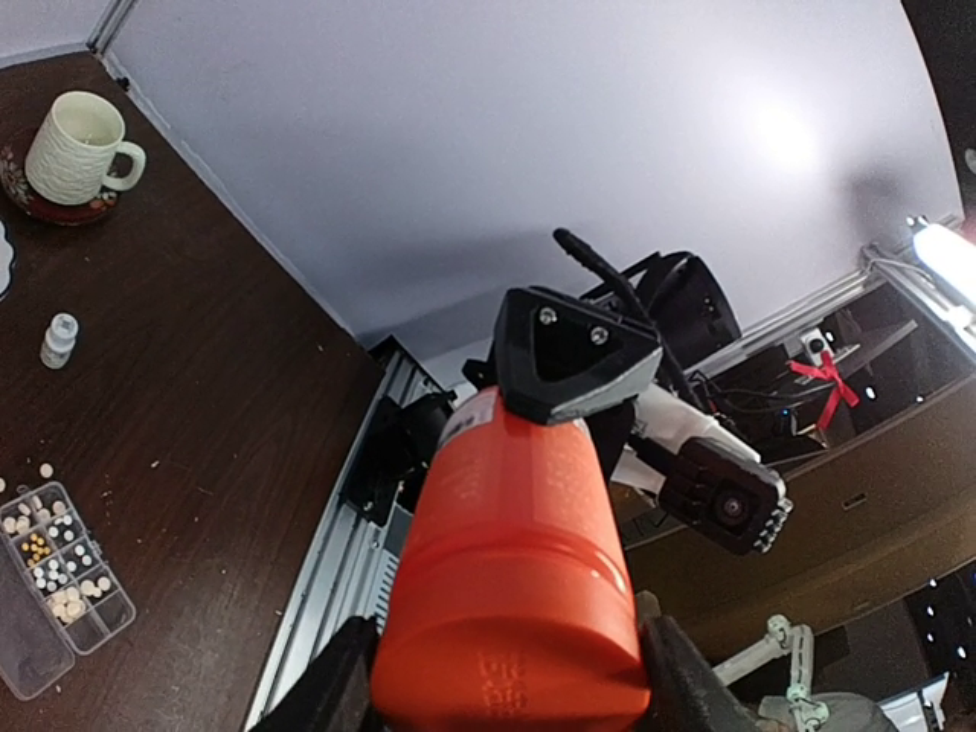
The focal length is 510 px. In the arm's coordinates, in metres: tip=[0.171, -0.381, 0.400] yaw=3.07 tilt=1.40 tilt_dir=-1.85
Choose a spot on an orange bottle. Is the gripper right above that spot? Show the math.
Orange bottle: at (510, 633)
Going straight down, the gripper lands at: (507, 646)
Gap right in the image ≈ -0.020 m
Gap up in the image ≈ -0.007 m, after correcting for the viewing angle (in raw pixels, the point is above the landing spot)
Image right, in the arm's axes = (cos(yaw), sin(yaw)) = (cos(3.07), sin(3.07)) = (-0.997, 0.072)
Image up, in the arm's axes = (-sin(yaw), cos(yaw)) = (-0.072, -0.997)
Move = gap right * image right + gap up * image up = -0.020 * (-0.997, 0.072) + (-0.007) * (-0.072, -0.997) = (0.020, 0.006) m
New position = tip + move = (0.171, -0.381) + (0.020, 0.006) = (0.191, -0.375) m
Length of the move = sqrt(0.020^2 + 0.006^2) = 0.021 m
Lined up (within 0.02 m)? 0.021 >= 0.02, so no
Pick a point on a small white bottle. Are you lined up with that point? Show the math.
Small white bottle: at (63, 331)
Going straight down, the gripper lands at: (507, 646)
Gap right in the image ≈ -0.181 m
Gap up in the image ≈ 0.234 m
Image right, in the arm's axes = (cos(yaw), sin(yaw)) = (cos(3.07), sin(3.07)) = (-0.997, 0.072)
Image up, in the arm's axes = (-sin(yaw), cos(yaw)) = (-0.072, -0.997)
Move = gap right * image right + gap up * image up = -0.181 * (-0.997, 0.072) + 0.234 * (-0.072, -0.997) = (0.164, -0.246) m
New position = tip + move = (0.171, -0.381) + (0.164, -0.246) = (0.335, -0.627) m
Length of the move = sqrt(0.164^2 + (-0.246)^2) = 0.296 m
Lined up (within 0.02 m)? 0.296 >= 0.02, so no
